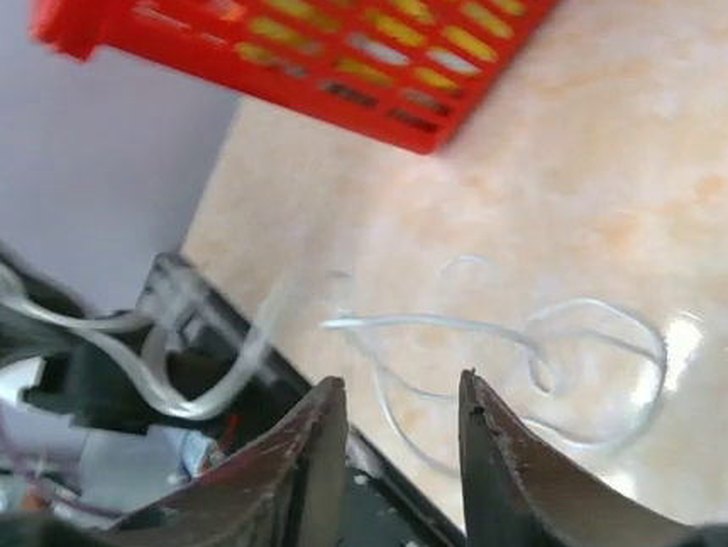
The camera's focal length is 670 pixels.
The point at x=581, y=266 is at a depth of 332 mm.
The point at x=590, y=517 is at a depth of 71 mm.
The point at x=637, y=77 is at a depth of 337 mm.
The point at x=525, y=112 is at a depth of 396 mm.
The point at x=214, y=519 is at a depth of 73 mm.
